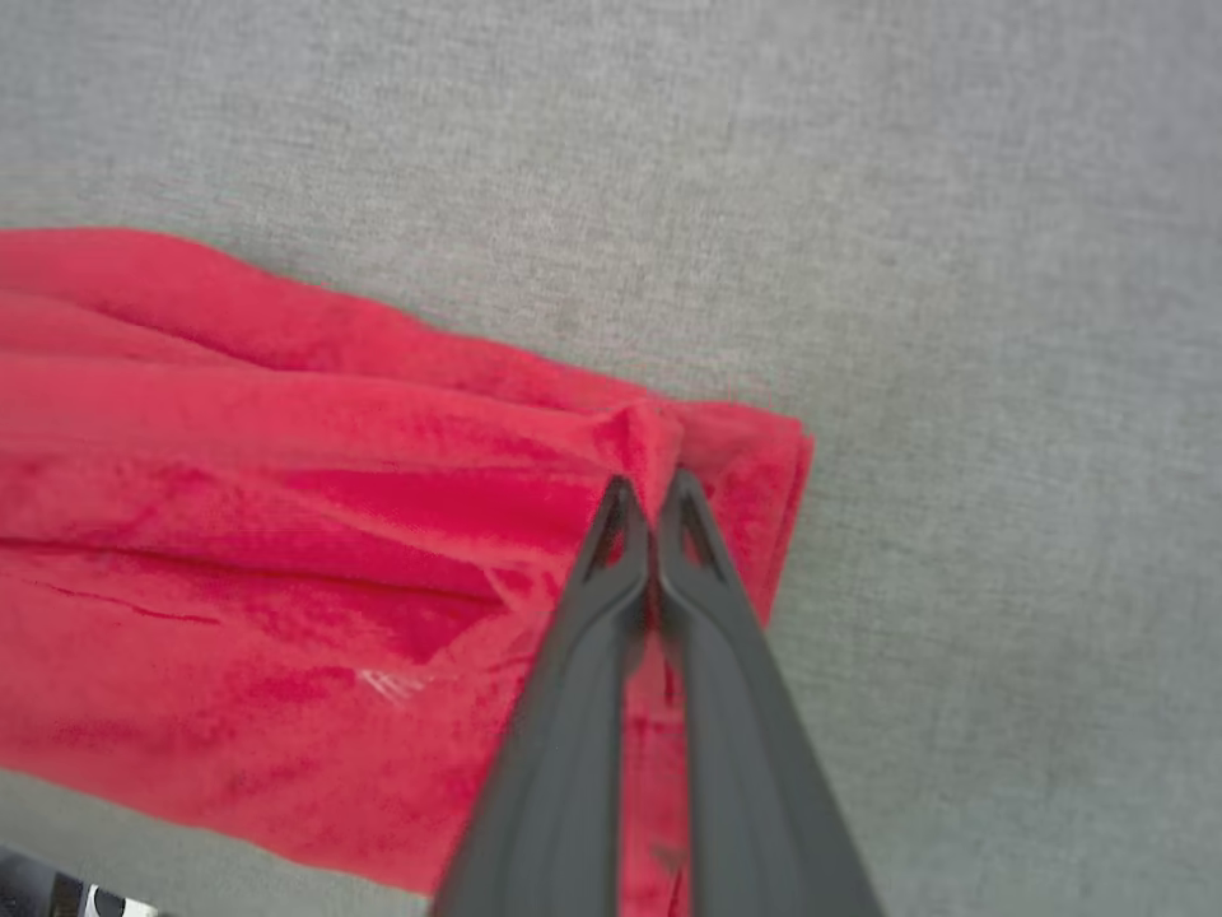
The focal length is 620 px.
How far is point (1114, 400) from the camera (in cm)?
15.0
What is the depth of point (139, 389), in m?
0.14
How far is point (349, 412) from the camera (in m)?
0.13
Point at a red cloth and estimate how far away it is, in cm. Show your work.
Pixel: (152, 508)
Opposite edges: (180, 824), (337, 293)
Size in the image = √((337 − 180)² + (824 − 293)²) = 554 px
Physical size ≈ 14.3 cm
Distance from the camera = focal length × physical size ÷ size in the image = 620 × 14.3 ÷ 554 = 16.0 cm
